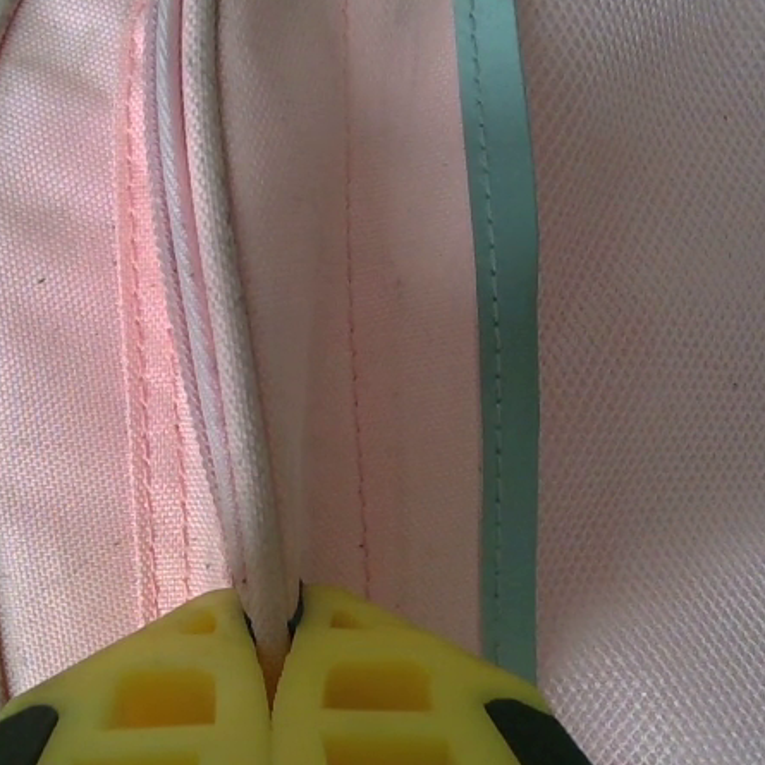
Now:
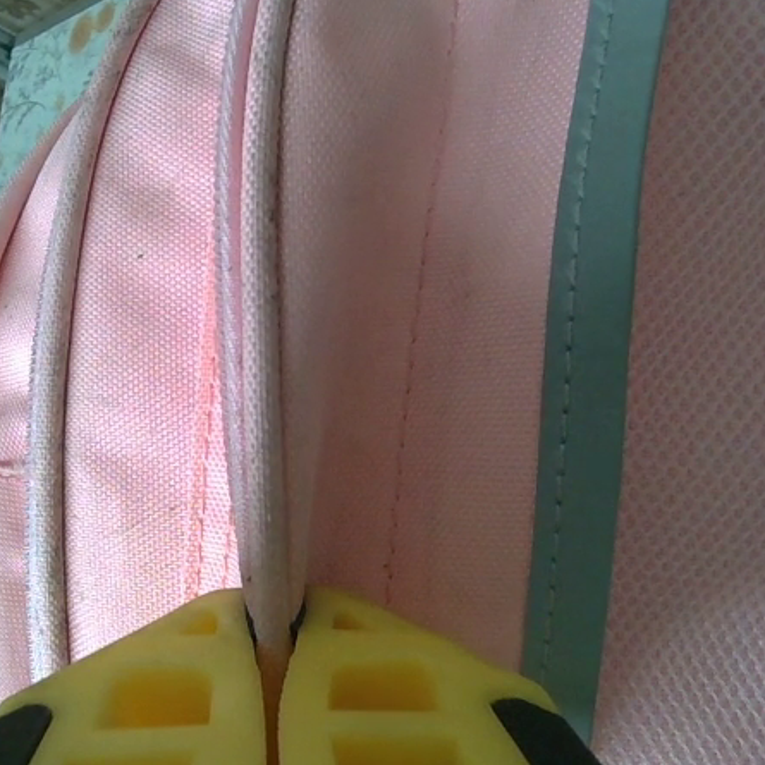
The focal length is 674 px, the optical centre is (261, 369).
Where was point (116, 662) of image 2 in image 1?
on the gripper
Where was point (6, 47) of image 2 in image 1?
out of view
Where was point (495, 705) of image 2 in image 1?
on the gripper
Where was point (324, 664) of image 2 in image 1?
on the gripper
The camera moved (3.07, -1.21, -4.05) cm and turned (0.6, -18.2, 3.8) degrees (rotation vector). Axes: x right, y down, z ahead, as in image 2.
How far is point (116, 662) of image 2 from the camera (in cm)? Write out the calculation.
Match in image 1: it moves with the camera, so can't triangulate
Depth ≈ 7.0 cm
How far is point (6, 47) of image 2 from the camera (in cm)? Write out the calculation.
Match in image 1: out of view, so can't triangulate
Depth ≈ 78.6 cm
